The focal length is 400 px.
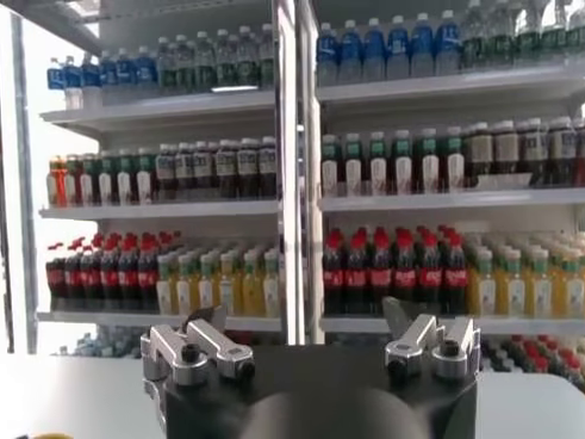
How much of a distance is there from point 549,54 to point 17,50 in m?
1.928

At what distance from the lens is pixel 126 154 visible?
1357mm

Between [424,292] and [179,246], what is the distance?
88.6 cm

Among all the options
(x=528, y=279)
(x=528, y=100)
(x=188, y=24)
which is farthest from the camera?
(x=188, y=24)

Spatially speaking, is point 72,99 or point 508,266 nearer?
point 508,266

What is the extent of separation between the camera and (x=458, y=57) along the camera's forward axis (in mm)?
1175

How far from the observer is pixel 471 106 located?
4.476 feet

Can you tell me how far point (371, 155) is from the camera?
1196mm

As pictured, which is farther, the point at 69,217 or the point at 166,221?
the point at 166,221

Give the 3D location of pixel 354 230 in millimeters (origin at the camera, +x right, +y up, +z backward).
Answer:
(229, -42, -1456)

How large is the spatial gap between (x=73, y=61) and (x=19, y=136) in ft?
1.187

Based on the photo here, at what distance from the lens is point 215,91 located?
4.335 ft

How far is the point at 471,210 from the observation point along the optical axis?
4.627 feet

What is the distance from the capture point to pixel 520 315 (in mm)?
1075

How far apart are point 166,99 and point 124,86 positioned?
18.6 cm

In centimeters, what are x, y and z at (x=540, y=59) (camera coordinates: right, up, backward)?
(71.6, 46.2, -112.9)

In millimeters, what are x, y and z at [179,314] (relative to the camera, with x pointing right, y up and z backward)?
(-367, -308, -1283)

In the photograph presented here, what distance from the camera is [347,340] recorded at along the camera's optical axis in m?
1.331

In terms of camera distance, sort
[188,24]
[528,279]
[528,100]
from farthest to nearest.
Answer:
[188,24] → [528,100] → [528,279]

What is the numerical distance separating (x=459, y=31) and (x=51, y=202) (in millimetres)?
1465

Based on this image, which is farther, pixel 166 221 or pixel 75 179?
pixel 166 221

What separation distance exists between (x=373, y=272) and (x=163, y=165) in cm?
76.3

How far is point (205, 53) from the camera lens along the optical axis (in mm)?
1321
